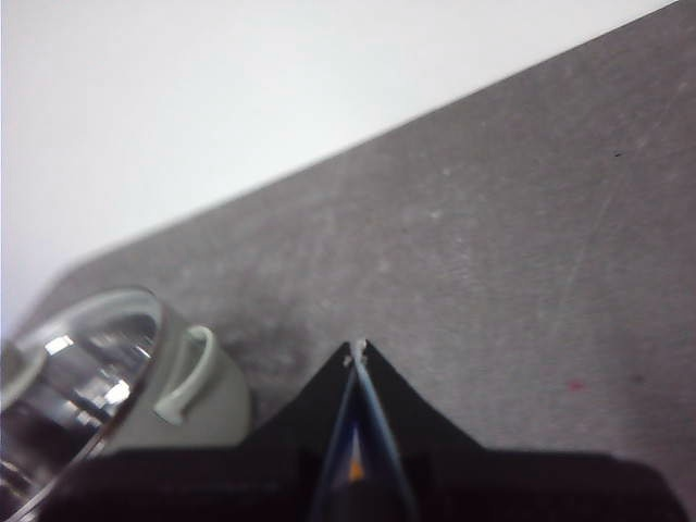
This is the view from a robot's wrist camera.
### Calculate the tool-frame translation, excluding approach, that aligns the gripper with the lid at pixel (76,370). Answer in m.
It's 0.272 m left and 0.202 m down.

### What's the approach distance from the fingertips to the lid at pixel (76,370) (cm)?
29.3 cm or so.

